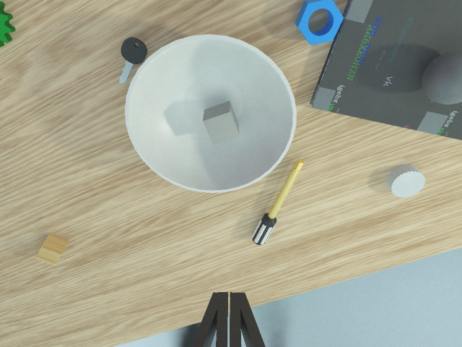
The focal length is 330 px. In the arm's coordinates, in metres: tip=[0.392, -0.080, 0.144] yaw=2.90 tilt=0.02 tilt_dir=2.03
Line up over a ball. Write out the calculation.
Ball: at (444, 79)
Going straight down, the gripper lands at: (228, 78)
Gap right in the picture ≈ 0.174 m
Gap up in the picture ≈ 0.015 m
Picture right, in the arm's axes = (cos(yaw), sin(yaw)) = (cos(2.90), sin(2.90)) = (-0.971, 0.239)
Picture up, in the arm's axes = (-sin(yaw), cos(yaw)) = (-0.239, -0.971)
Move = gap right × picture right + gap up × picture up = 0.174 × (-0.971, 0.239) + 0.015 × (-0.239, -0.971) = (-0.173, 0.027) m
Target = tip + move = (0.392, -0.080) + (-0.173, 0.027) = (0.219, -0.053) m
Distance to move = √((-0.173)² + 0.027²) = 0.175 m
Lined up to begin with (within 0.02 m)? 0.175 ≥ 0.02, so no
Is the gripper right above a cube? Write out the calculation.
Cube: at (221, 123)
Going straight down, the gripper lands at: (228, 78)
Gap right in the picture ≈ -0.005 m
Gap up in the picture ≈ -0.032 m
Picture right, in the arm's axes = (cos(yaw), sin(yaw)) = (cos(2.90), sin(2.90)) = (-0.971, 0.239)
Picture up, in the arm's axes = (-sin(yaw), cos(yaw)) = (-0.239, -0.971)
Move = gap right × picture right + gap up × picture up = -0.005 × (-0.971, 0.239) + (-0.032) × (-0.239, -0.971) = (0.013, 0.030) m
Target = tip + move = (0.392, -0.080) + (0.013, 0.030) = (0.405, -0.050) m
Distance to move = √(0.013² + 0.030²) = 0.033 m
Lined up (within 0.02 m)? 0.033 ≥ 0.02, so no
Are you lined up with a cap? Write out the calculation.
Cap: at (406, 181)
Going straight down, the gripper lands at: (228, 78)
Gap right in the picture ≈ 0.194 m
Gap up in the picture ≈ -0.108 m
Picture right, in the arm's axes = (cos(yaw), sin(yaw)) = (cos(2.90), sin(2.90)) = (-0.971, 0.239)
Picture up, in the arm's axes = (-sin(yaw), cos(yaw)) = (-0.239, -0.971)
Move = gap right × picture right + gap up × picture up = 0.194 × (-0.971, 0.239) + (-0.108) × (-0.239, -0.971) = (-0.163, 0.151) m
Target = tip + move = (0.392, -0.080) + (-0.163, 0.151) = (0.229, 0.071) m
Distance to move = √((-0.163)² + 0.151²) = 0.222 m
Lined up (within 0.02 m)? 0.222 ≥ 0.02, so no
